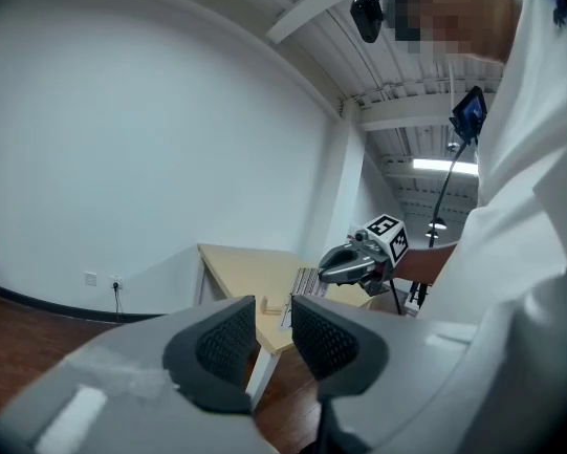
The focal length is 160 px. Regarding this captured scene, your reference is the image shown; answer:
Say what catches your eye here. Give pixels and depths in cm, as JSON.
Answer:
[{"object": "holder", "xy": [271, 310], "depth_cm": 51.7}, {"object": "card", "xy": [306, 282], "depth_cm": 26.8}]

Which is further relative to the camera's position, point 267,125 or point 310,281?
point 267,125

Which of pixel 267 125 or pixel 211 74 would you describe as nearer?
pixel 211 74

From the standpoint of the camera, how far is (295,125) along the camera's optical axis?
4.450 feet

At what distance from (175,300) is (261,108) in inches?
67.62

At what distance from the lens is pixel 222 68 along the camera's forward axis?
81.8 centimetres

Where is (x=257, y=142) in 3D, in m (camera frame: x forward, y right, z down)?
(1.170, -0.205, -0.695)

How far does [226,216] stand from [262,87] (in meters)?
1.160

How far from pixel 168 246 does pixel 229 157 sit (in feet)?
2.569

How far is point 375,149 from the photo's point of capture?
8.045 feet

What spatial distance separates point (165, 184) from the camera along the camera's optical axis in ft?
2.712

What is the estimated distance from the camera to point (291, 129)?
1.347 metres

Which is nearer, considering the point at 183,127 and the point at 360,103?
the point at 183,127

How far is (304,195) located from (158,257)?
4.623 feet

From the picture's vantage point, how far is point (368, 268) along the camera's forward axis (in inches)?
11.21

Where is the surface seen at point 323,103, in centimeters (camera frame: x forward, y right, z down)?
(145.3, 47.8, -136.0)

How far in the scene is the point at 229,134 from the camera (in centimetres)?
101.4

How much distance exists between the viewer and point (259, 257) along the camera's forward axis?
3.819ft
